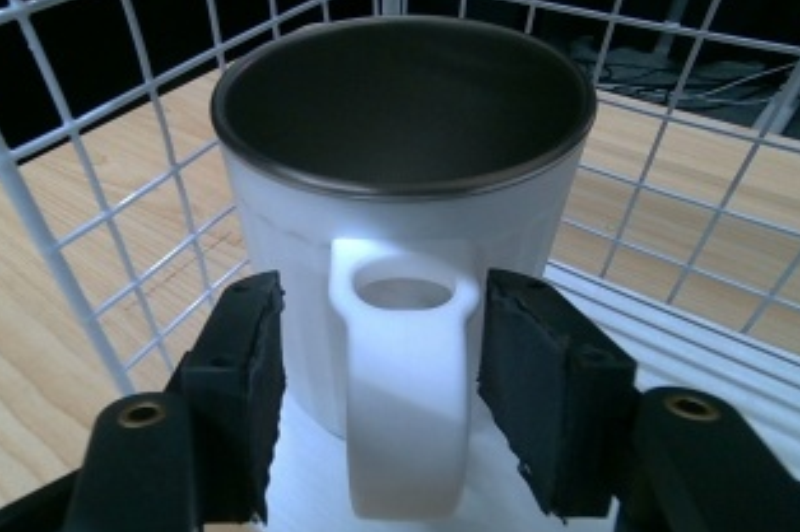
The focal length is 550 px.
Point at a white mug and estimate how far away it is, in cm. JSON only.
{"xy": [324, 103], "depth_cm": 15.2}
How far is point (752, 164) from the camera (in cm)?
29.4
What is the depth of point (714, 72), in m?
1.75
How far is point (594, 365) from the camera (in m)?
0.07
